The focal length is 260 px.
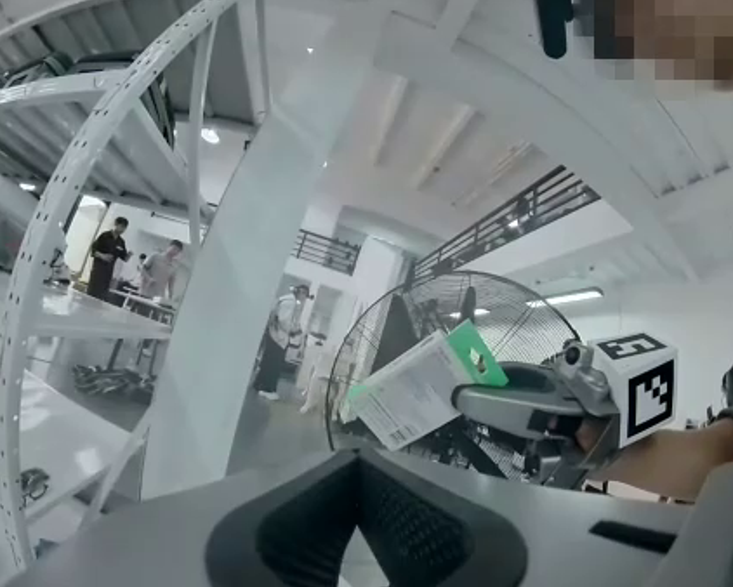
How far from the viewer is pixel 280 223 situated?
0.778 meters

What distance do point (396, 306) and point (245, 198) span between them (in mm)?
575

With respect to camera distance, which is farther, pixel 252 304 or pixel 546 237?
pixel 546 237

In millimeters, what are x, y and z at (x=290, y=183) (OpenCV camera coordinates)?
(-238, -357, 796)

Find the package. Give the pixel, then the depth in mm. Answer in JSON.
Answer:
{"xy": [431, 386], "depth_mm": 207}

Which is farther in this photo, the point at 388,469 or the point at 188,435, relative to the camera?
the point at 188,435

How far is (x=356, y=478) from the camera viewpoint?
0.090 meters

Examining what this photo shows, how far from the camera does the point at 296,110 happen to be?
83.9 cm

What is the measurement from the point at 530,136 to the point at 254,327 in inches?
72.83

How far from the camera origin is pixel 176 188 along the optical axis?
0.683 m

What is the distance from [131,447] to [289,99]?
1.283 m

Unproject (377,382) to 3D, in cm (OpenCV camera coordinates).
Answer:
(1.0, 7.6, 21.5)

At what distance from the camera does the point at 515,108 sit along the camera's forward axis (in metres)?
1.303

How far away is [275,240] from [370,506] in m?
0.784

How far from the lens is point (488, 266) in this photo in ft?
12.066

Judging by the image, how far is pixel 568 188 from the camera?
264.9cm

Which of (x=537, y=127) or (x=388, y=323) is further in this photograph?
(x=537, y=127)

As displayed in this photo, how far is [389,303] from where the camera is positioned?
2.719 feet
